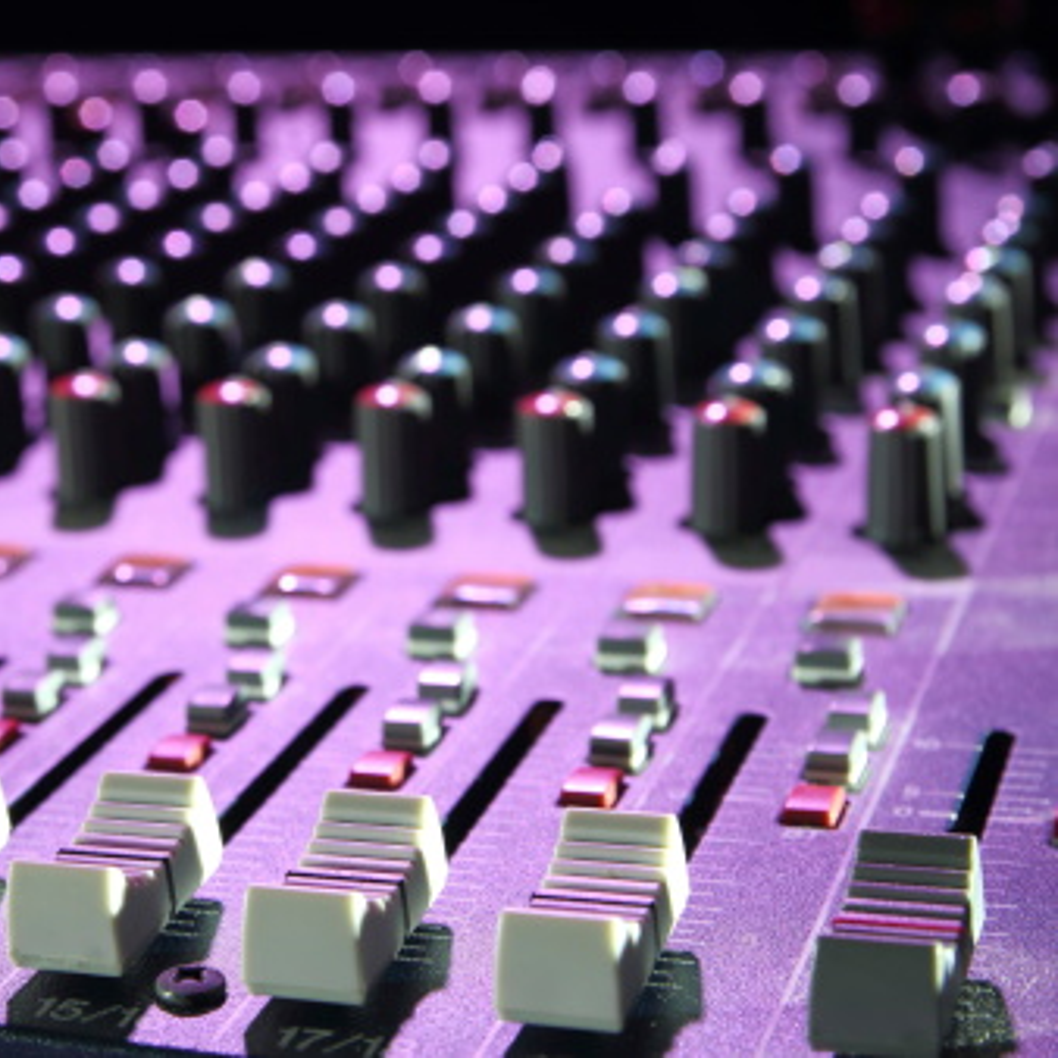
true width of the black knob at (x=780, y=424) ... 9 millimetres
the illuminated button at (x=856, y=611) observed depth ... 349 millimetres
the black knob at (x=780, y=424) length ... 16 millimetres
